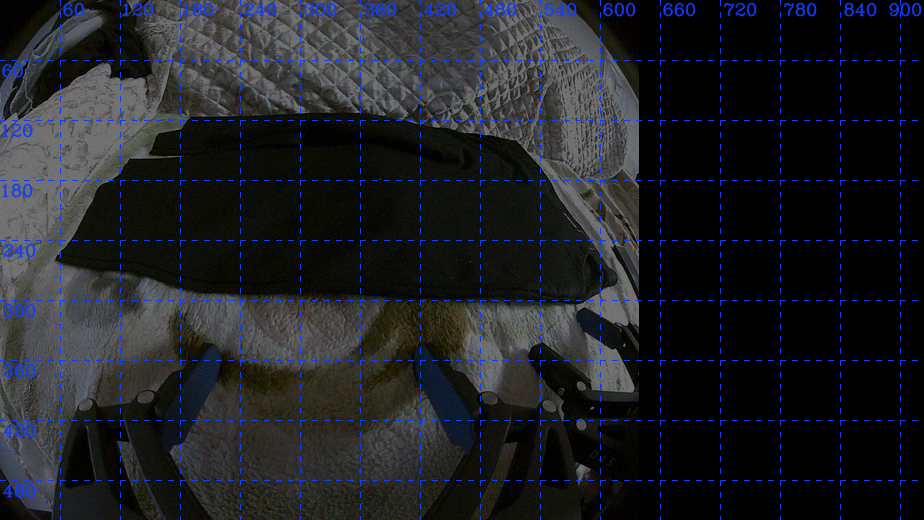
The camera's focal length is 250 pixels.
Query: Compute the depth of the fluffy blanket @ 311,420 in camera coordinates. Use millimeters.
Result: about 90 mm
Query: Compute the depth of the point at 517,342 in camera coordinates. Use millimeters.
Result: about 108 mm
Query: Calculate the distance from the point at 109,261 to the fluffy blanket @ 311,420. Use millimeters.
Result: about 166 mm
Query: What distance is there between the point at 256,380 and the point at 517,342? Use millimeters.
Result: about 150 mm
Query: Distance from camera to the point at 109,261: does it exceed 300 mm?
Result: no
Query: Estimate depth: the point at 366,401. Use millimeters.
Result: about 96 mm
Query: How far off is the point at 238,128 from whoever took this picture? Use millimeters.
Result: about 247 mm
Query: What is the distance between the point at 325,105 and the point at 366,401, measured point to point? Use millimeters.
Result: about 425 mm
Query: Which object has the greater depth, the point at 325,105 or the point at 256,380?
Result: the point at 325,105
